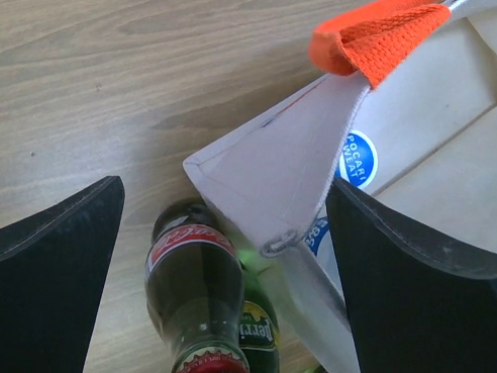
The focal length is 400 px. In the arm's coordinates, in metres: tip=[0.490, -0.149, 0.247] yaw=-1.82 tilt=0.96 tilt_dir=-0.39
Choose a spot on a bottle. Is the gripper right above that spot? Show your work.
Bottle: at (193, 272)
Going straight down, the gripper lands at: (189, 172)
Error right in the image ≈ -0.007 m
Error up in the image ≈ -0.046 m
Image right, in the arm's axes = (cos(yaw), sin(yaw)) = (cos(-1.82), sin(-1.82)) = (-0.247, -0.969)
Image up, in the arm's axes = (-sin(yaw), cos(yaw)) = (0.969, -0.247)
Move = error right × image right + error up × image up = -0.007 × (-0.247, -0.969) + (-0.046) × (0.969, -0.247) = (-0.043, 0.018) m
New position = tip + move = (0.490, -0.149) + (-0.043, 0.018) = (0.447, -0.131) m
Length of the move = √((-0.043)² + 0.018²) = 0.047 m
Lined up (within 0.02 m)? 0.047 ≥ 0.02, so no
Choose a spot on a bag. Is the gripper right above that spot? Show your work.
Bag: at (435, 114)
Going straight down, the gripper lands at: (189, 172)
Error right in the image ≈ 0.255 m
Error up in the image ≈ 0.057 m
Image right, in the arm's axes = (cos(yaw), sin(yaw)) = (cos(-1.82), sin(-1.82)) = (-0.247, -0.969)
Image up, in the arm's axes = (-sin(yaw), cos(yaw)) = (0.969, -0.247)
Move = error right × image right + error up × image up = 0.255 × (-0.247, -0.969) + 0.057 × (0.969, -0.247) = (-0.008, -0.261) m
New position = tip + move = (0.490, -0.149) + (-0.008, -0.261) = (0.482, -0.410) m
Length of the move = √((-0.008)² + (-0.261)²) = 0.261 m
Lined up (within 0.02 m)? 0.261 ≥ 0.02, so no
